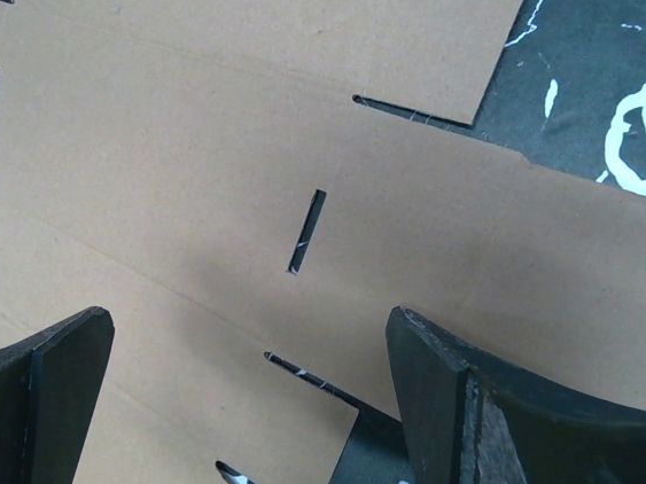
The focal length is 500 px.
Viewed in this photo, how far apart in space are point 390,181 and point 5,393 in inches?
4.77

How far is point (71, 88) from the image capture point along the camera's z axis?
20.9 centimetres

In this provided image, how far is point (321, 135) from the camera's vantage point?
170 mm

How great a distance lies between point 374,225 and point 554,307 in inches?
2.26

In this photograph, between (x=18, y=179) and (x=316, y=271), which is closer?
(x=316, y=271)

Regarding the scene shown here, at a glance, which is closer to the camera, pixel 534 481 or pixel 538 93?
pixel 534 481

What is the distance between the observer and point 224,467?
18.5 centimetres

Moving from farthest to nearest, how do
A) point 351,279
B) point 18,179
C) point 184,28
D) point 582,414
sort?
point 18,179
point 184,28
point 351,279
point 582,414

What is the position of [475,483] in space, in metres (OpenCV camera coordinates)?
(0.027, 0.043, 0.090)

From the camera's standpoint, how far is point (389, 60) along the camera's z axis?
0.163 meters

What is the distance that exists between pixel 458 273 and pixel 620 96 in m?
0.063

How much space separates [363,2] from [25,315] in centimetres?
19.7

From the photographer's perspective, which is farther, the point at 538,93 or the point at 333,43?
the point at 333,43

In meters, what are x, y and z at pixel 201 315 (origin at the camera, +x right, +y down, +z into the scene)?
(-0.047, 0.028, 0.187)

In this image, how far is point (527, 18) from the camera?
0.150m

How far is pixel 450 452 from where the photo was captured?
101 mm

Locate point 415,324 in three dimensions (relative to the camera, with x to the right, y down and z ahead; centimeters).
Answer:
(2.3, 2.1, 12.8)

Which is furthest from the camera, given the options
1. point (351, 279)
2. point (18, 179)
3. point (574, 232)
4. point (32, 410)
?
point (18, 179)

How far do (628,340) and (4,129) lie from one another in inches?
10.27

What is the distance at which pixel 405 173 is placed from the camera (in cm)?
16.1

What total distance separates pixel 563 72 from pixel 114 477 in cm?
22.3

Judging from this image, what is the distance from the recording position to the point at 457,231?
0.156m

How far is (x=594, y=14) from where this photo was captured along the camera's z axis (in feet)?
0.474
